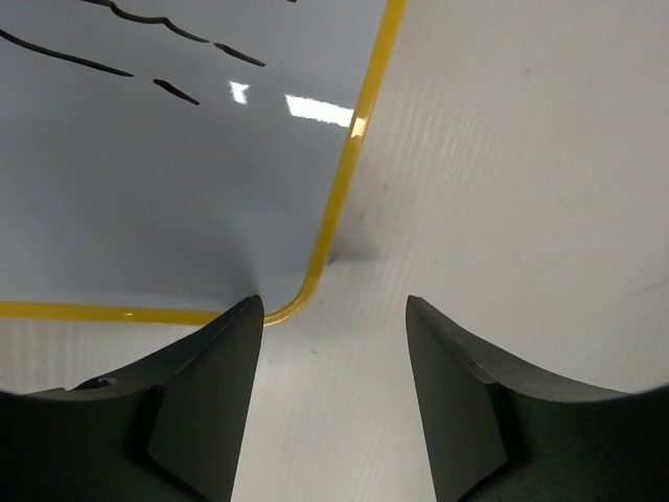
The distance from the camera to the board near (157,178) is 124 mm.
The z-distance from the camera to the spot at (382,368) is 198 mm.
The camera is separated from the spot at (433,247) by 174 mm.
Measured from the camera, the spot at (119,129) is 115 mm away.
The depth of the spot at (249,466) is 197 mm.
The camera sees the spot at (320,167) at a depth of 141 mm.
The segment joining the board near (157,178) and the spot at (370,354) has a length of 118 mm.
